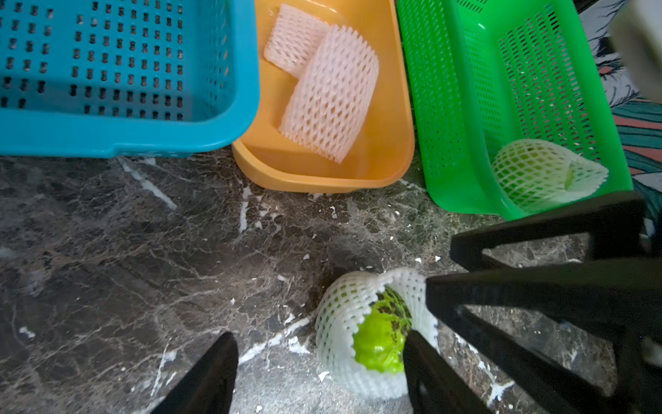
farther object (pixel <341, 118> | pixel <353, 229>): pixel <353, 229>
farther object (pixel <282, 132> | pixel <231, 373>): pixel <282, 132>
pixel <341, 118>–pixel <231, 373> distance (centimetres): 18.4
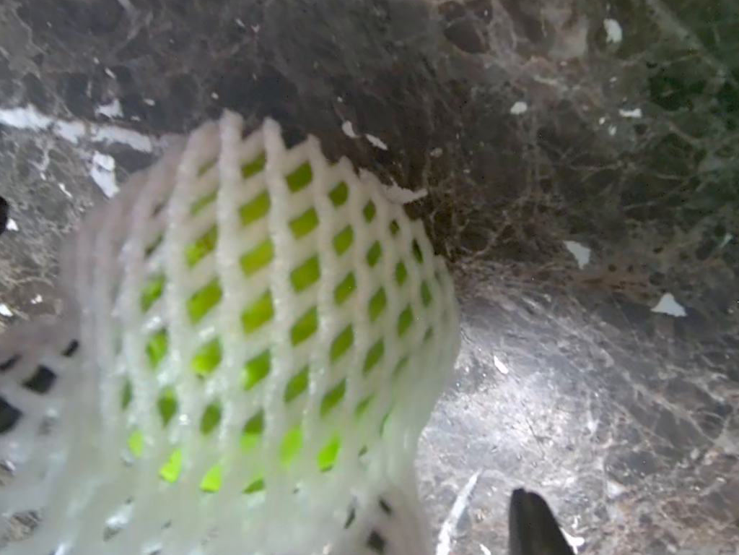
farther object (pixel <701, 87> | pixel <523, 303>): pixel <523, 303>
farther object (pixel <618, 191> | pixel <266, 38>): pixel <266, 38>
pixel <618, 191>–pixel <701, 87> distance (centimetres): 3.1
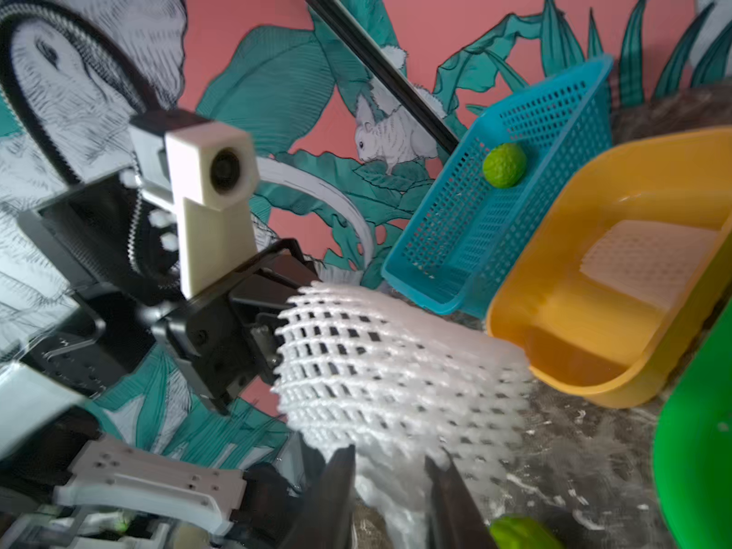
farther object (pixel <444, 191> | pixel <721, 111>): pixel <444, 191>
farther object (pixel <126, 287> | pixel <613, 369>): pixel <613, 369>
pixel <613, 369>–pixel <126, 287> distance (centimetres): 39.3
